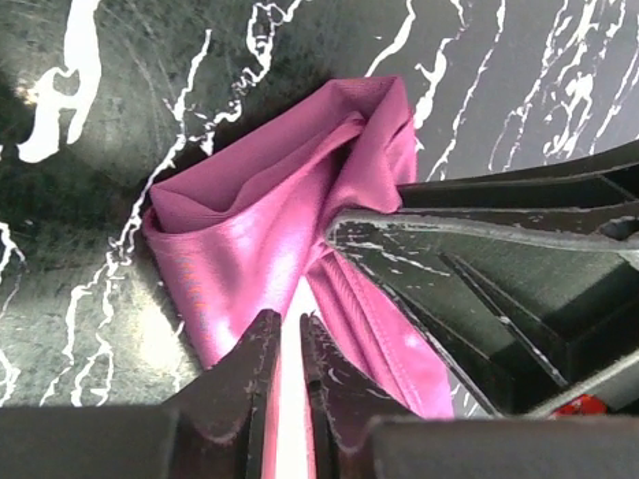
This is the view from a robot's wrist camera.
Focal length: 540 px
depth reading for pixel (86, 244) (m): 0.144
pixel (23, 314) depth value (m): 0.139
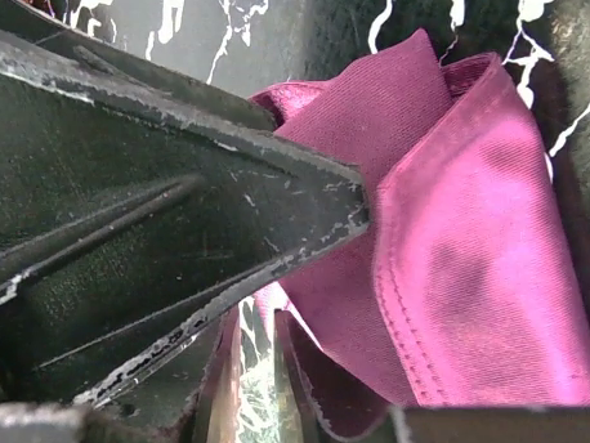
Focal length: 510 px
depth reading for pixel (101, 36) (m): 0.234
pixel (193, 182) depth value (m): 0.084
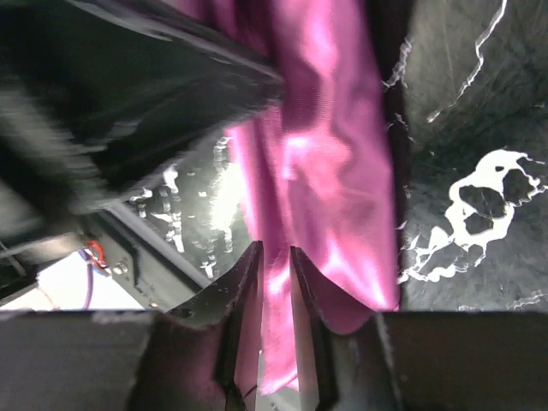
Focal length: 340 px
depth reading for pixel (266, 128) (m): 0.157
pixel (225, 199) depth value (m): 0.214
